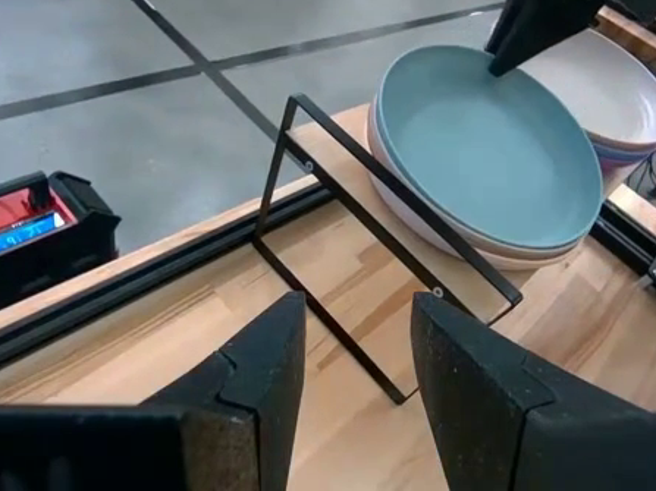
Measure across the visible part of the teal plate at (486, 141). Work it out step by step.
Physical size ≈ 18.2 cm
Opposite edges: (389, 71), (592, 223)
Apparent size = √((592 - 389)² + (223 - 71)²) = 254 px
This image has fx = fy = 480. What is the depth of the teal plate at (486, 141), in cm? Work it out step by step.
Distance = focal length × physical size / apparent size = 480 × 18.2 / 254 = 34.4 cm
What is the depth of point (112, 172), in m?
1.616
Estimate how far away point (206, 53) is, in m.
2.261
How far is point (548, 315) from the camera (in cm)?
52.4
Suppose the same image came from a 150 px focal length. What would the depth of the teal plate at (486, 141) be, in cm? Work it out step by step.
Distance = focal length × physical size / apparent size = 150 × 18.2 / 254 = 10.7 cm
